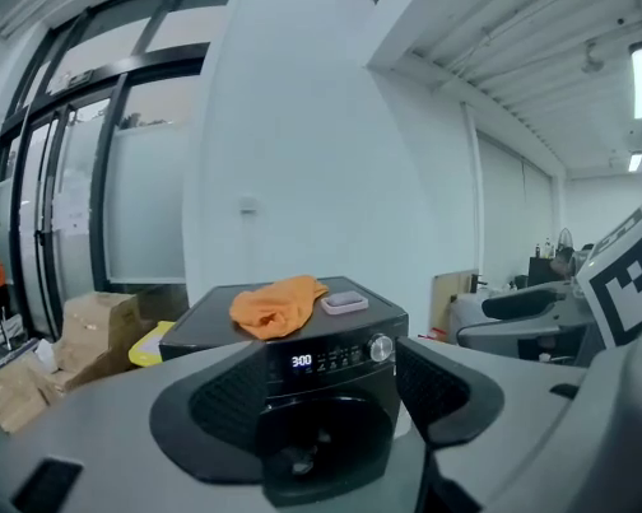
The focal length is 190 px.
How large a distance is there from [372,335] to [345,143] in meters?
1.17

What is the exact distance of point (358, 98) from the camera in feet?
3.66

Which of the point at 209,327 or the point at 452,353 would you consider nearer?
the point at 452,353

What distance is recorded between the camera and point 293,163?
3.560ft

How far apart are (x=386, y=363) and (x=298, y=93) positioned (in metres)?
1.50

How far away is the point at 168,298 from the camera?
1366 millimetres

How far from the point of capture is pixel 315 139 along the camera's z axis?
1.09 metres

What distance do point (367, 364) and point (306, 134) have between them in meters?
1.23

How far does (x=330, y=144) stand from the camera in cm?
111.5

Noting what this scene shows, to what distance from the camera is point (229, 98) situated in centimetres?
93.9

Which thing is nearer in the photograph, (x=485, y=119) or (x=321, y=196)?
(x=321, y=196)

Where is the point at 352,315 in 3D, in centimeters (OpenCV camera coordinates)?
(8.0, 15.4, 48.9)

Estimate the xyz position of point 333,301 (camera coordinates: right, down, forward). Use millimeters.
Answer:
(33, 125, 529)

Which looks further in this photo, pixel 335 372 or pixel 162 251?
pixel 162 251

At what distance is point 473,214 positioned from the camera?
149.9 cm

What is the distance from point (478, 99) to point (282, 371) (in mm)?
2848

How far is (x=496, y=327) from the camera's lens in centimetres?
12.4

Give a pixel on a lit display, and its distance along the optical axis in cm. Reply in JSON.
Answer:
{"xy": [299, 360], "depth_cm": 38.4}
